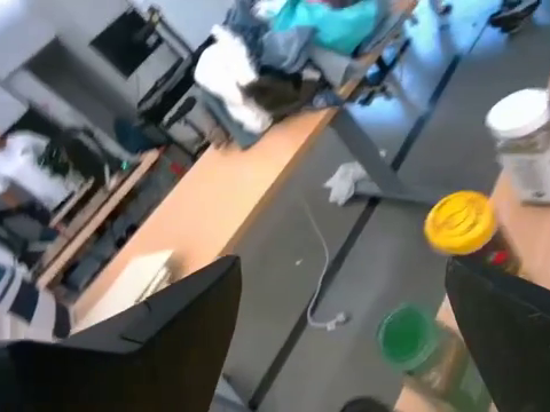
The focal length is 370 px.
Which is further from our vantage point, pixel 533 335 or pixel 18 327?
pixel 18 327

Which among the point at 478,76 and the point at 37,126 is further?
the point at 37,126

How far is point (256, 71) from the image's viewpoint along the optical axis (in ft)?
3.800

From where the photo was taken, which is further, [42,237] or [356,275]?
[42,237]

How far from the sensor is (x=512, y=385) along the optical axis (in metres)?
0.074

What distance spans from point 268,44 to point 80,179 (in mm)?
2571

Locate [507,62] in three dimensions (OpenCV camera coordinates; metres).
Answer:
(1.316, -0.818, 1.972)

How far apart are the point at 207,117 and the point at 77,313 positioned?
87.6 centimetres

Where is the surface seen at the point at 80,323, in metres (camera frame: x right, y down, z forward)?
(-0.615, 0.375, 1.234)

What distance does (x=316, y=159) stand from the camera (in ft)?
9.171

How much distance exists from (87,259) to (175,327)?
3504 millimetres

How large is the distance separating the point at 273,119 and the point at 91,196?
2398mm

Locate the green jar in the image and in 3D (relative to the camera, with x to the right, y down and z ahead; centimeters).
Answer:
[407, 337], at (8.6, 8.6, 23.3)

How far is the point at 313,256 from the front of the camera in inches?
81.00

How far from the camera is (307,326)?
173.8 cm

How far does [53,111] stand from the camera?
366.7 centimetres

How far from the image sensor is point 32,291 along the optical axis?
117.3 cm

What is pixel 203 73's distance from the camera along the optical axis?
1317mm
